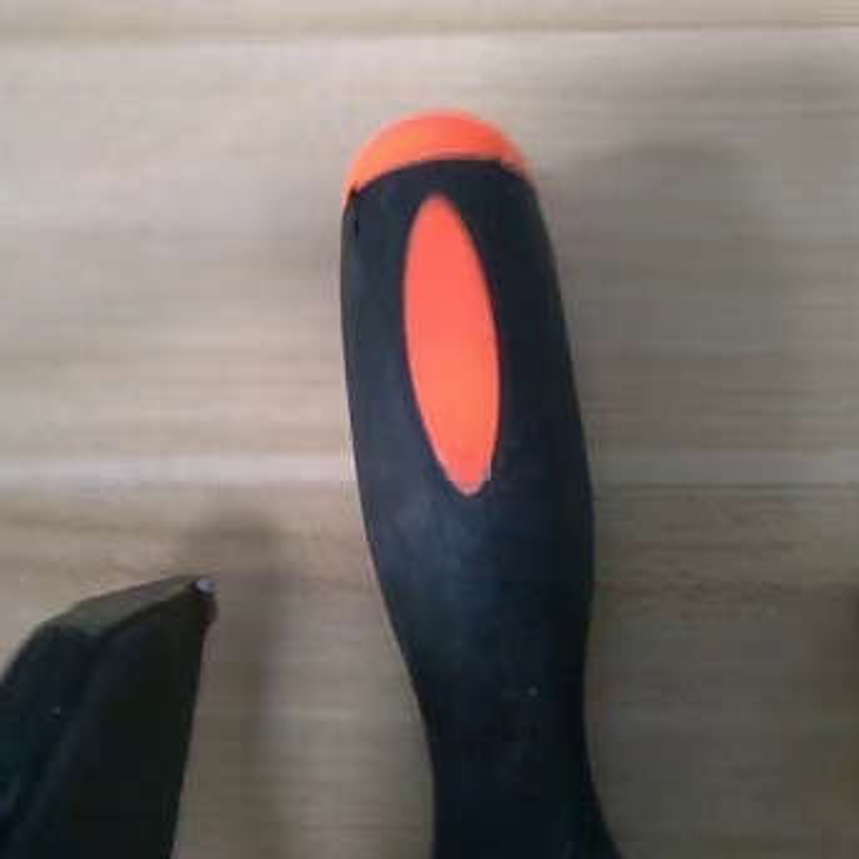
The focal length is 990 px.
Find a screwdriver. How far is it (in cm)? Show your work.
Location: (457, 356)
Edges: (391, 620), (592, 588)
Size in pixels = √((592 - 391)² + (620 - 588)²) = 204 px
Real size ≈ 2.0 cm
Depth = focal length · real size / size in pixels = 990 · 2.0 / 204 = 9.7 cm
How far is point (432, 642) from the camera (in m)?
0.097
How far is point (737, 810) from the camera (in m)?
0.102
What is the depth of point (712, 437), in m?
0.116
